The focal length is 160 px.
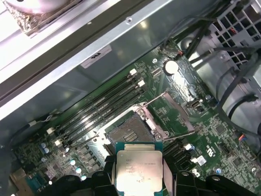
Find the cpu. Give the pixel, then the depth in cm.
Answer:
(138, 169), 14.5 cm

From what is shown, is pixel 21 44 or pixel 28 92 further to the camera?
pixel 21 44

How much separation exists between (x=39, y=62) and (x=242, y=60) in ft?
0.902

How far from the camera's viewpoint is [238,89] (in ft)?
0.890

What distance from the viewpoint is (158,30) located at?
0.190 meters

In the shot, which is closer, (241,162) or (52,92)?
(52,92)

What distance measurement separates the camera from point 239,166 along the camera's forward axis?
255 millimetres

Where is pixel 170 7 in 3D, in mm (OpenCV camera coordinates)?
(38, -86, 149)

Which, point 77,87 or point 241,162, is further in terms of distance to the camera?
point 241,162

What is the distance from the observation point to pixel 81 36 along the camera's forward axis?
104 mm

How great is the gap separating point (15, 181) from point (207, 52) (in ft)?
1.168

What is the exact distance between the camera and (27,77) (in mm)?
103

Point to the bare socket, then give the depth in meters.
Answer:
(128, 132), 0.249 meters

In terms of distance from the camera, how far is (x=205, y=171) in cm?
25.4

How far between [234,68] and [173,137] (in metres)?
0.157

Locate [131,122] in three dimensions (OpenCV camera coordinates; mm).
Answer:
(2, 35, 250)

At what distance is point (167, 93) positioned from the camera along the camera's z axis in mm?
255

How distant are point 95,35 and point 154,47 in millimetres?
169

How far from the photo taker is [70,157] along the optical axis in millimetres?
252
